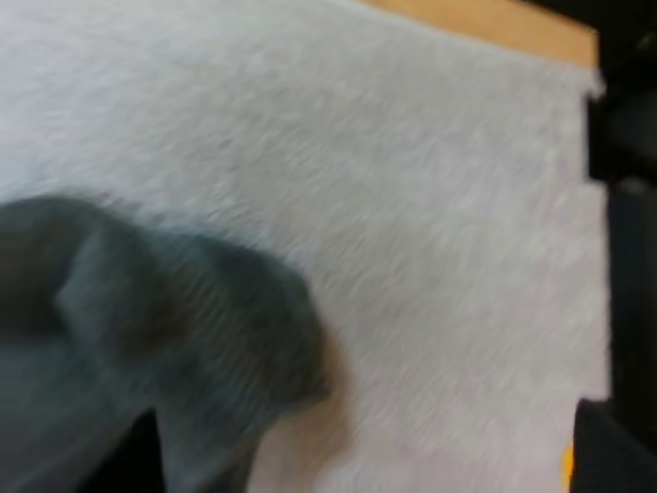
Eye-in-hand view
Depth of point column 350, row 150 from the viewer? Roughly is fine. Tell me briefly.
376 mm from the camera.
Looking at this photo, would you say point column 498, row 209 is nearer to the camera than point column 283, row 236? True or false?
False.
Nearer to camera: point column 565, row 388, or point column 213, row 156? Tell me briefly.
Point column 213, row 156.
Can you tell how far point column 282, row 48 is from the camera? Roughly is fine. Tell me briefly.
It's about 369 mm away.
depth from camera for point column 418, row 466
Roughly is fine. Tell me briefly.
Looks like 358 mm.
